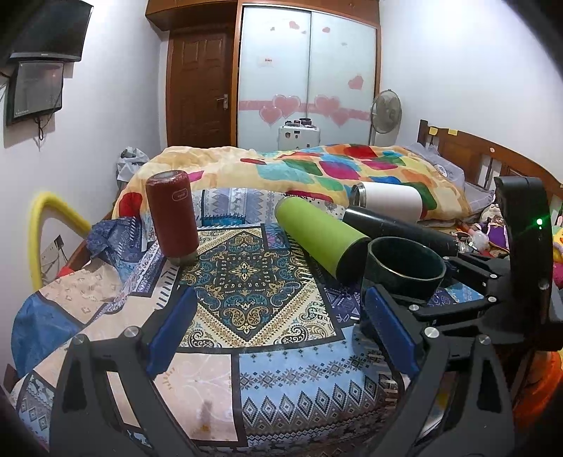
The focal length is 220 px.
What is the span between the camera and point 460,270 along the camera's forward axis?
140 mm

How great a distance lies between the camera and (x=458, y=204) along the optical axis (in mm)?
782

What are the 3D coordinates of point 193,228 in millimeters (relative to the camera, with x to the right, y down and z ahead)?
(-119, 2, 273)

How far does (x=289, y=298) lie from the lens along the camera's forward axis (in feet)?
0.776

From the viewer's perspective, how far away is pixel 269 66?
66.01 inches

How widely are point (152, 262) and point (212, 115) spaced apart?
2.566 meters

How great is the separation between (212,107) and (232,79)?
0.716m

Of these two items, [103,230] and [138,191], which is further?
[138,191]

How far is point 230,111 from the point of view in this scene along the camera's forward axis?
72.43 inches

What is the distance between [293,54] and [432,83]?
132.7cm

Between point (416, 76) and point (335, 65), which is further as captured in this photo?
point (335, 65)

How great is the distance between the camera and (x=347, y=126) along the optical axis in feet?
6.783

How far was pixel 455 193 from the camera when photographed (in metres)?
0.808

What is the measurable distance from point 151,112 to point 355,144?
2.253m

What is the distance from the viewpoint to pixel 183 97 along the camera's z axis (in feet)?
6.967

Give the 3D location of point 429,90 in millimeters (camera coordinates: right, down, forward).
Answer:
(1209, -1120, 1196)

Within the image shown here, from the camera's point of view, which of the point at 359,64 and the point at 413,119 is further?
the point at 359,64
